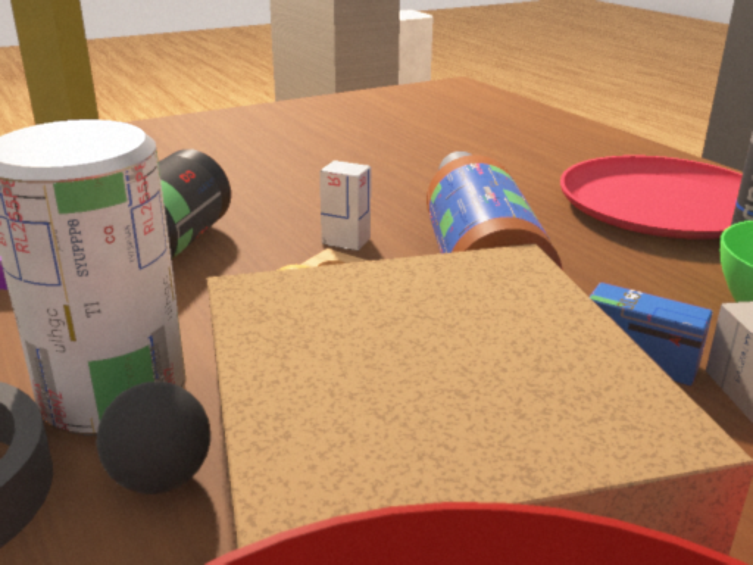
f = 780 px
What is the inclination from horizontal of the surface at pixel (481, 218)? About 24°
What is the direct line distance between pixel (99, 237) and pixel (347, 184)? About 21.4 cm
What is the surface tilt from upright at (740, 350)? About 0°
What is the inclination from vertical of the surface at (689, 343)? About 0°
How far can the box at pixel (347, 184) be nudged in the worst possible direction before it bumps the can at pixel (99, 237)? About 15.6 cm
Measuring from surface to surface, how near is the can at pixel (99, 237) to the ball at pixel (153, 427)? About 1.2 cm
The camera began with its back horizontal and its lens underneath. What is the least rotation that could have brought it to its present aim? About 62°
